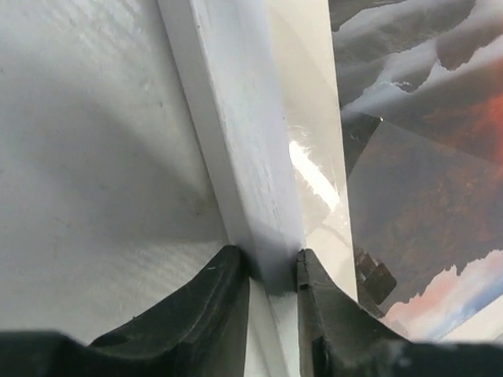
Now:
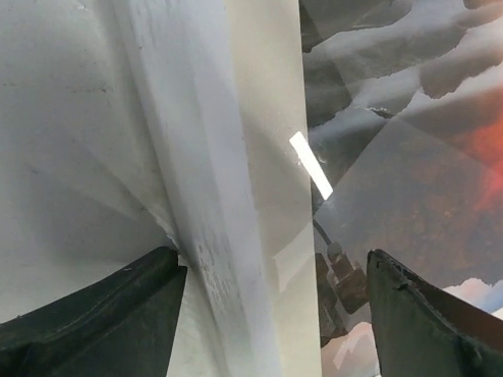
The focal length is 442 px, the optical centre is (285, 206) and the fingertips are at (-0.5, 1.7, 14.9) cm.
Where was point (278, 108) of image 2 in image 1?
[313, 89]
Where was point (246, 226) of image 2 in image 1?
[294, 217]
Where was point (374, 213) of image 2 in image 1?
[402, 188]
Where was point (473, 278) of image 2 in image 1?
[496, 250]
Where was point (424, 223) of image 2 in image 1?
[448, 196]
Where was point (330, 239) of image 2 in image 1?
[364, 218]
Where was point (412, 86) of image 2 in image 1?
[430, 58]
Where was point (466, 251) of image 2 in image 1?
[488, 222]
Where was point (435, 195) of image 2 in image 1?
[456, 166]
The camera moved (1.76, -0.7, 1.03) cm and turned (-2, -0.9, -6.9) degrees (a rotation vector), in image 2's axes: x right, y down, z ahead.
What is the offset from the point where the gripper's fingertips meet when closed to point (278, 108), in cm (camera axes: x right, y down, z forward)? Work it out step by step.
Match in image 1: (313, 89)
Lens distortion: small
With the camera's turn undone = (313, 89) rotated by (2, 0.9, 6.9) degrees = (335, 77)
Shift in x = 335 − 278 = 57 px
Pixels from centre = 335 − 285 = 50 px
Depth = (focal length × move right − pixels from centre × move ahead) ÷ shift = (442 × 1.76 − 50 × 1.03) ÷ 57 = (777.92 − 51.5) ÷ 57 = 726.42 ÷ 57 = 12.7 cm
Right of the camera = (x − centre x) × depth ÷ focal length = (278 − 285) × 12.7 ÷ 442 = -0.2 cm
Down from the camera = (y − centre y) × depth ÷ focal length = (108 − 206) × 12.7 ÷ 442 = -2.8 cm
Offset = (right, down, depth) − fingertips = (-0.2, -2.8, 12.7) − (-0.5, 1.7, 14.9) = (0.3, -4.5, -2.2) cm
Between the fingers? no
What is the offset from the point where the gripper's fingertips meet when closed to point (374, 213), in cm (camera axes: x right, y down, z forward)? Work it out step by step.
Match in image 1: (402, 188)
Lens distortion: small
With the camera's turn undone = (402, 188) rotated by (2, 0.9, 6.9) degrees = (412, 187)
Shift in x = 412 − 374 = 38 px
Pixels from centre = 412 − 285 = 127 px
Depth = (focal length × move right − pixels from centre × move ahead) ÷ shift = (442 × 1.76 − 127 × 1.03) ÷ 38 = (777.92 − 130.81) ÷ 38 = 647.11 ÷ 38 = 17.0 cm
Right of the camera = (x − centre x) × depth ÷ focal length = (374 − 285) × 17.0 ÷ 442 = 3.4 cm
Down from the camera = (y − centre y) × depth ÷ focal length = (213 − 206) × 17.0 ÷ 442 = 0.3 cm
Offset = (right, down, depth) − fingertips = (3.4, 0.3, 17.0) − (-0.5, 1.7, 14.9) = (3.9, -1.4, 2.1) cm
Between the fingers? no
